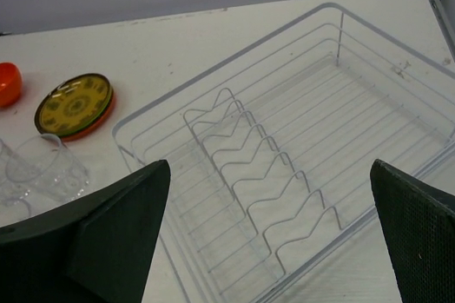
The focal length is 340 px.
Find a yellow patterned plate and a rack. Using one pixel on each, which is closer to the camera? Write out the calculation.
Yellow patterned plate: pixel (75, 104), depth ≈ 65.6 cm
Rack: pixel (275, 136), depth ≈ 55.3 cm
Depths: 55.3 < 65.6
Answer: rack
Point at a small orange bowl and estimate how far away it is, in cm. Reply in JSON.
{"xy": [3, 78], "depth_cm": 72.6}
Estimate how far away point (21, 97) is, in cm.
73.3
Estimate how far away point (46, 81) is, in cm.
75.5
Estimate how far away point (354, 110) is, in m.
0.558
